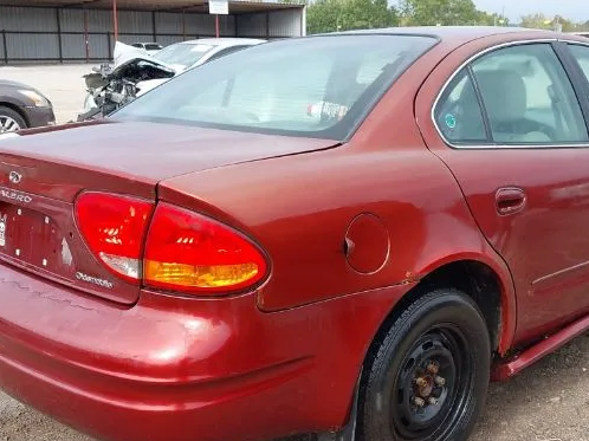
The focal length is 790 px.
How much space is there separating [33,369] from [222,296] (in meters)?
0.63

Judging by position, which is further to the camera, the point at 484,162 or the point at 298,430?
the point at 484,162

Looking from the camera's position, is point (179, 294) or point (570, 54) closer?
point (179, 294)

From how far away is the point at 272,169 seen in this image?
7.18 ft

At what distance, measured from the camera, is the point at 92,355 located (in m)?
2.06

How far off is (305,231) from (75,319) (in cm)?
67

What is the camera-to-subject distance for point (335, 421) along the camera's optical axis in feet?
7.57

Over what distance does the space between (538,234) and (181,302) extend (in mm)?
1455

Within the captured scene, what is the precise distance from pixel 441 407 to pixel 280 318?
2.93 feet

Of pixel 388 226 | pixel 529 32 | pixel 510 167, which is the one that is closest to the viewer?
pixel 388 226

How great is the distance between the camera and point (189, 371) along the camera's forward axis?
198 cm

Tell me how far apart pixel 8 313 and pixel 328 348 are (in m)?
0.94

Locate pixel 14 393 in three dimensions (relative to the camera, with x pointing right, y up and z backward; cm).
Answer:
(-82, -51, -235)

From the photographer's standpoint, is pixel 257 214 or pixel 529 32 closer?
pixel 257 214

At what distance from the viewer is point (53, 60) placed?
49.1m

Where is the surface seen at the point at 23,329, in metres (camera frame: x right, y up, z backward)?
(-0.77, -0.31, -2.26)

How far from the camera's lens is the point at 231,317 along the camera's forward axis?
6.58 feet

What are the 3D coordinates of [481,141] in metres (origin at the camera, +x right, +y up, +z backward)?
(0.67, 0.28, -2.78)

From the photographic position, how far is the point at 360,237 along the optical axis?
225cm

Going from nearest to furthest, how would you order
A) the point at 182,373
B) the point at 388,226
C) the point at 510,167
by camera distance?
the point at 182,373
the point at 388,226
the point at 510,167

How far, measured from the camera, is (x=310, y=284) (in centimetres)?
212

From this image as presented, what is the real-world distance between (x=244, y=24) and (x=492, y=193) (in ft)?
171

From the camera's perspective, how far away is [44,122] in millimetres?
9555
